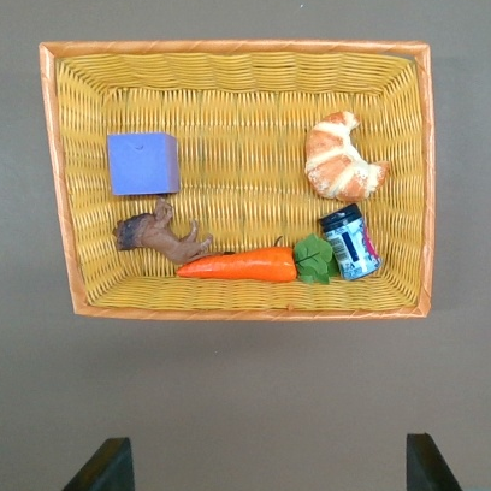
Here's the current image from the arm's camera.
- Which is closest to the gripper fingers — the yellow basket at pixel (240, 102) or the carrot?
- Pretty sure it's the carrot.
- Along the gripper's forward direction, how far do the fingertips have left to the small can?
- Approx. 0.357 m.
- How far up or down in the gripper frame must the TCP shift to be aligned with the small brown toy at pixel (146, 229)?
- Estimate: 0.066 m up.
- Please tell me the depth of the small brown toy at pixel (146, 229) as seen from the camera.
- The depth is 0.527 m.
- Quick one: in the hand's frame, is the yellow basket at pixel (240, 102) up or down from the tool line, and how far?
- You'd move 0.209 m up.
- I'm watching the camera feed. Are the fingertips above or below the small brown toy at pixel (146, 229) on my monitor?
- In the picture, the fingertips are below the small brown toy at pixel (146, 229).
